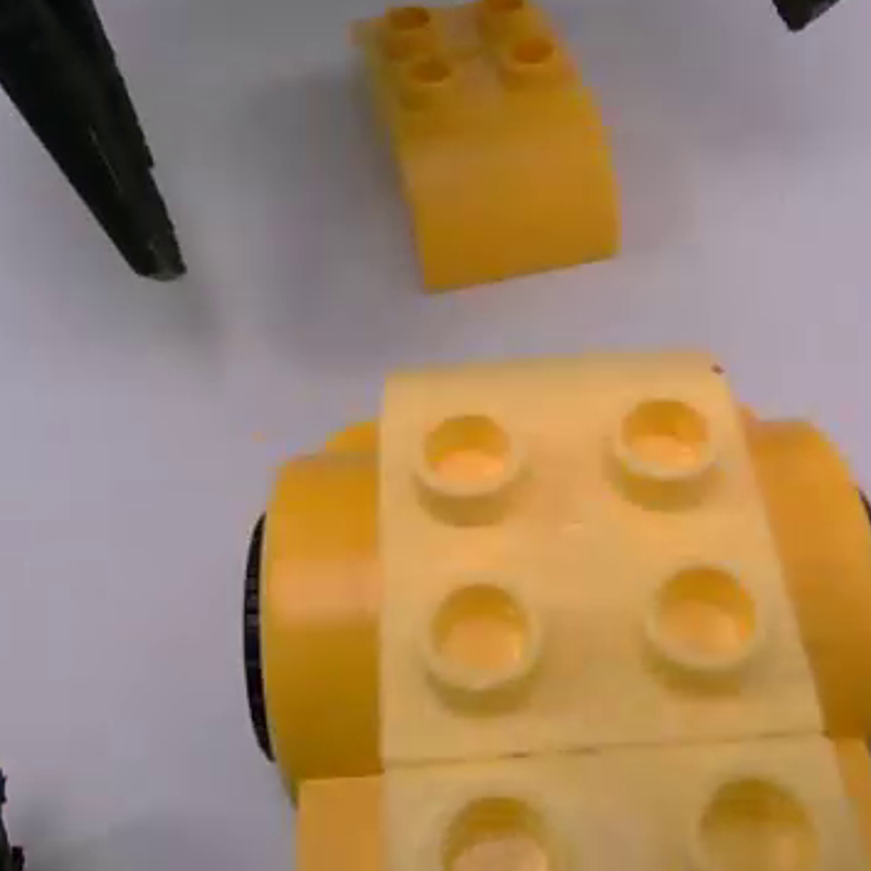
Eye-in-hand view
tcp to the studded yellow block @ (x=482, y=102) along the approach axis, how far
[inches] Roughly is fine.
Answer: 3 in.
